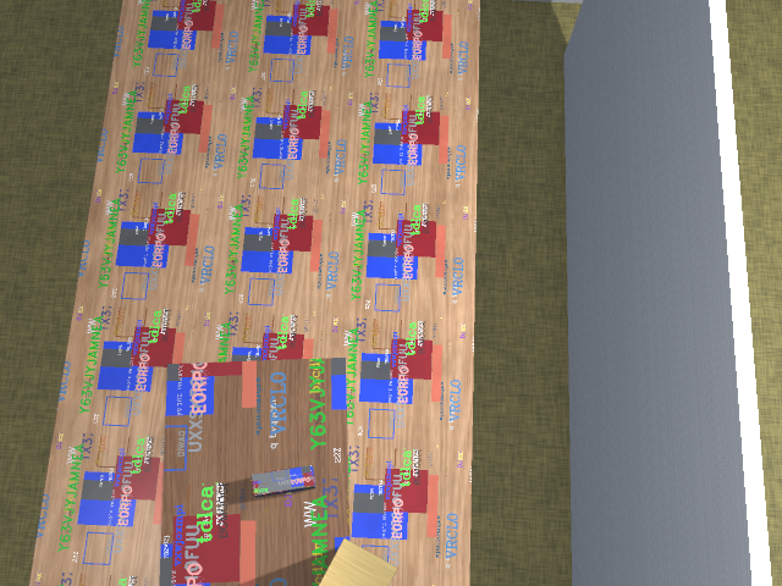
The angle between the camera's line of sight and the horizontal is 72 deg.
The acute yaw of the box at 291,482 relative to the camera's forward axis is 79 deg.
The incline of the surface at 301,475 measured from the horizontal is 0 deg.
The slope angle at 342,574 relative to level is 0 deg.
